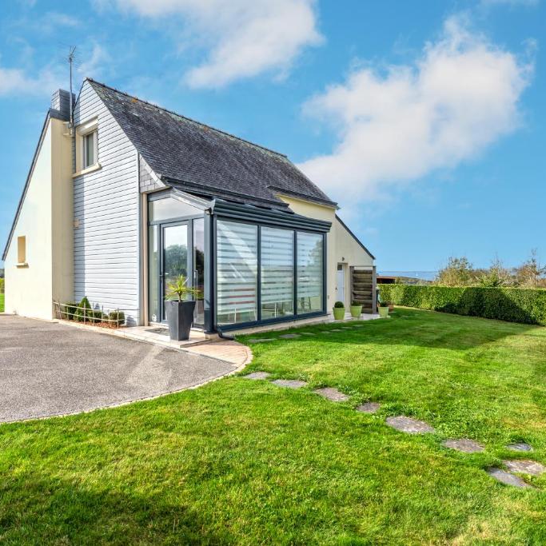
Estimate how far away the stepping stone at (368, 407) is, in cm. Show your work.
Endpoints: (357, 407), (379, 408)
Physical span ≈ 29.2 cm
Span in pixels = √((379 - 357)² + (408 - 407)²) = 22 px
Focal length ≈ 370 px
Distance = focal length × physical span / span in pixels = 370 × 29.2 / 22 = 491.1 cm
